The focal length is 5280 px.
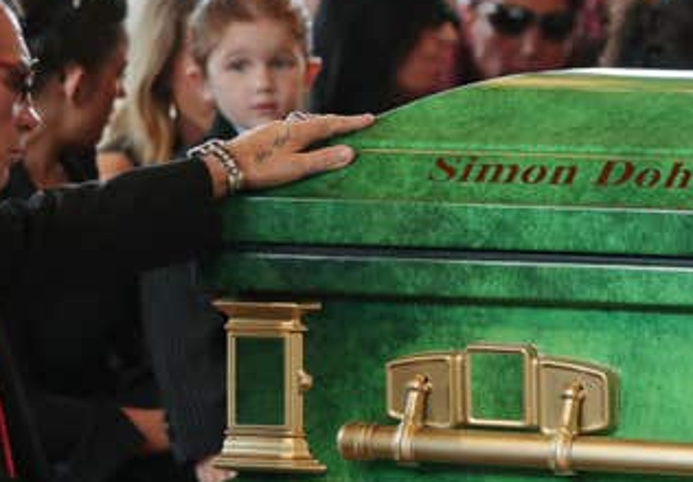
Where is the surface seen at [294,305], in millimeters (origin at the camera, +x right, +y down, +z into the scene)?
(-62, 78, 6383)

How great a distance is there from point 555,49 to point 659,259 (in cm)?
552

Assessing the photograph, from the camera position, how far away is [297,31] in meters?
9.91

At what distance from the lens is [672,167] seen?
19.9 ft

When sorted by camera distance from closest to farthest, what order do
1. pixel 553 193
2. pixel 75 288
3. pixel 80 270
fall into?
pixel 553 193 < pixel 80 270 < pixel 75 288

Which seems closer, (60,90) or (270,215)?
(270,215)

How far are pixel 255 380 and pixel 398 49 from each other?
424 cm

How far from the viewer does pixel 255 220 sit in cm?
648

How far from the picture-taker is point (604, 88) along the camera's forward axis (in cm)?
640

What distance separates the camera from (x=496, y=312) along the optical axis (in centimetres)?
620

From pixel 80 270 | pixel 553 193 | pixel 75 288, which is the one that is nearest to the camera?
pixel 553 193

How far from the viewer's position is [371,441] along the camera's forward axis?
6269mm

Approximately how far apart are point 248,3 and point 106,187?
2.76 metres

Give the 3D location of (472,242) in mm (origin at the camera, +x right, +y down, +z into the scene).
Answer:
(148, 1, 6180)

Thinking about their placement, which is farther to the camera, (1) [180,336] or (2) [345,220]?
(1) [180,336]

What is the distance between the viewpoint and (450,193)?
20.4 feet

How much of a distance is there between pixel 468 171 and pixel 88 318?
2798mm

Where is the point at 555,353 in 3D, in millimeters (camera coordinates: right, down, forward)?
(244, 132, 6141)

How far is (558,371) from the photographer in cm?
612

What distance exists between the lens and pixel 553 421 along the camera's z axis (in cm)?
612

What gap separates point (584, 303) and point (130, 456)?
2647 mm

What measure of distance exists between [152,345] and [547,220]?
5.32ft

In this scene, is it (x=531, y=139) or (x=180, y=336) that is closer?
(x=531, y=139)
